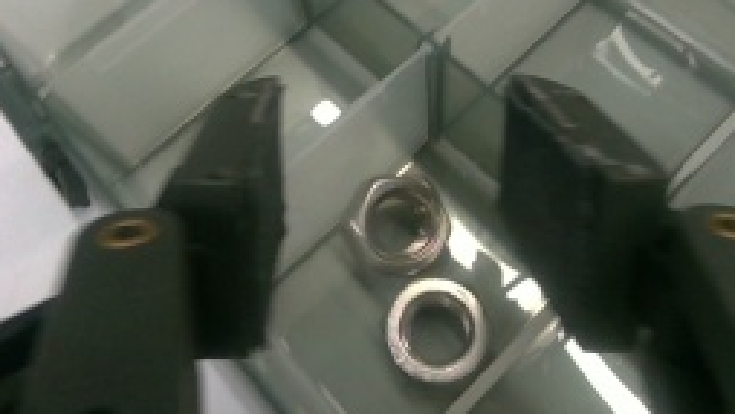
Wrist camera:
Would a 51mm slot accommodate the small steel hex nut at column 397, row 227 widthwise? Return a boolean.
True
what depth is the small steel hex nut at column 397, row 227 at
From the lens, the small steel hex nut at column 397, row 227 is about 148mm away.
